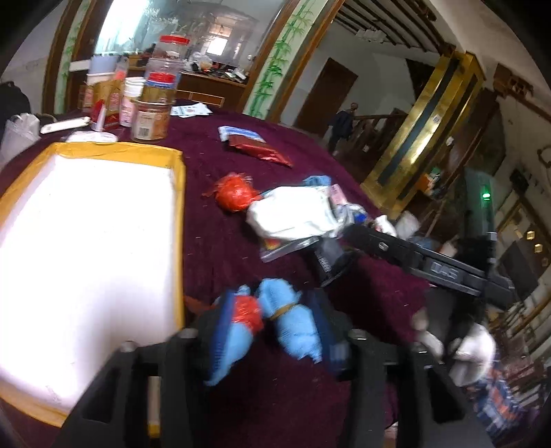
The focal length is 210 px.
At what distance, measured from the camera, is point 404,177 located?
1834 millimetres

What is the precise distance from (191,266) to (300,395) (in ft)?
0.515

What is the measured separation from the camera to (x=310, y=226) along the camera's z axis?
237mm

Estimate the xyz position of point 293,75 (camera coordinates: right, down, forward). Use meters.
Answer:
(0.137, -1.029, 1.054)

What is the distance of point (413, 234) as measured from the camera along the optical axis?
2.209m

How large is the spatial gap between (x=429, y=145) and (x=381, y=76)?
3.657 metres

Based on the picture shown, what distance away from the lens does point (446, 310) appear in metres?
0.133

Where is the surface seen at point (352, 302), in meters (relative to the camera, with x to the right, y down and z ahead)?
(0.105, 0.084, 0.251)

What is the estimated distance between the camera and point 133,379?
1.93 inches

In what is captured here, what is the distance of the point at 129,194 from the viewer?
0.711 feet

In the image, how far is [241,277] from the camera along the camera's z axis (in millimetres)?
212

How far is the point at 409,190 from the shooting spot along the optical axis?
198.6 centimetres

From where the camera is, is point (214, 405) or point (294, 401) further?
point (294, 401)

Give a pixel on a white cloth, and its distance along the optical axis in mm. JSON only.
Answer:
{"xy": [293, 213], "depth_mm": 236}

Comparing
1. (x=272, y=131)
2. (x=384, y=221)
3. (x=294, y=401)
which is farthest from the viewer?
(x=272, y=131)

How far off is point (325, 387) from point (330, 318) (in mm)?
126

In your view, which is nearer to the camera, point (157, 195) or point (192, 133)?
point (157, 195)

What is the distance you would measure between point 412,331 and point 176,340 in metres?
0.338
